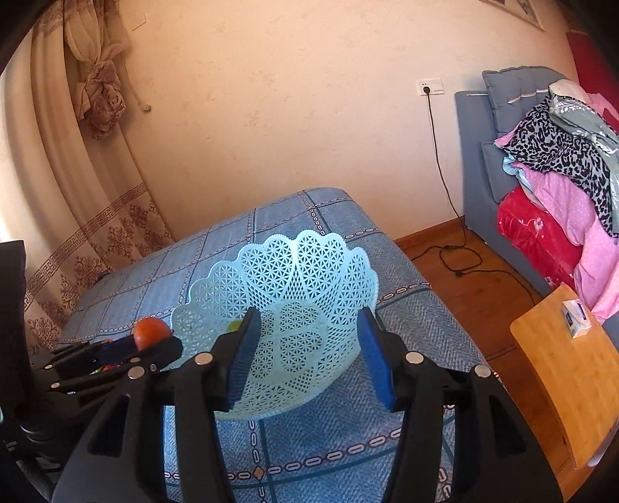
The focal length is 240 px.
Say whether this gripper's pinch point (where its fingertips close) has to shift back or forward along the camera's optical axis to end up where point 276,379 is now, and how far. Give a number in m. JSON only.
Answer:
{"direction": "forward", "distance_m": 0.062}

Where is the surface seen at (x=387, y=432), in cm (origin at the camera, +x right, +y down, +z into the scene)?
(5.7, 12.8, 12.7)

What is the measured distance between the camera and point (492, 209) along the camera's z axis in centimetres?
101.2

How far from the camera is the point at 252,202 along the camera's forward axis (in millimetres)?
1136

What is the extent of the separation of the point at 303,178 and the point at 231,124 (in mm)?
436

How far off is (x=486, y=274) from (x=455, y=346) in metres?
1.19

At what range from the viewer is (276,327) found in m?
0.24

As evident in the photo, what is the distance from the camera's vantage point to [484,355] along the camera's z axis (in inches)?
27.70

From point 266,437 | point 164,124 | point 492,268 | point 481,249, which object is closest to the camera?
point 266,437

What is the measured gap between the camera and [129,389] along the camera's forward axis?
0.172 ft

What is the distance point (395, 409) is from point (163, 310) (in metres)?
0.39

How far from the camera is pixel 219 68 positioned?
772 millimetres

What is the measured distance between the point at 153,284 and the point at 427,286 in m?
0.49

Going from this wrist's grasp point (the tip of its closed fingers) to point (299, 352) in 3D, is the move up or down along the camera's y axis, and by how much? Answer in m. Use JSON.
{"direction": "down", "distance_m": 0.056}

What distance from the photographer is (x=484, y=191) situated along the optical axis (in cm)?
103.3

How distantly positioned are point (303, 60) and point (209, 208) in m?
0.85

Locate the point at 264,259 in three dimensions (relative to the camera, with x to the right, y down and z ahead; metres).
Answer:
(-0.053, 0.008, 0.291)

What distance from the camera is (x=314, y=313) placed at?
24.1 cm

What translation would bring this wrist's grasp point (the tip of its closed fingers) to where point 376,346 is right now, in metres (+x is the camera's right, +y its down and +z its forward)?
(0.026, -0.001, -0.045)

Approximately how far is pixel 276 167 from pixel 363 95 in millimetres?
552

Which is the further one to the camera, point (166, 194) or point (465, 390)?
point (166, 194)

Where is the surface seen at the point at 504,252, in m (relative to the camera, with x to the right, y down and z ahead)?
(1.104, -0.006, 0.994)

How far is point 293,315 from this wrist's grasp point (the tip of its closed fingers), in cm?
12.2

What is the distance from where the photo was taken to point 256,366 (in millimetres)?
208

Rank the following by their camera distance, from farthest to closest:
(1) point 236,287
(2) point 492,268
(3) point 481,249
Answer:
(3) point 481,249
(2) point 492,268
(1) point 236,287

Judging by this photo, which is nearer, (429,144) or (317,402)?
(317,402)

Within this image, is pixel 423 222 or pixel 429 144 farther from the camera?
pixel 423 222
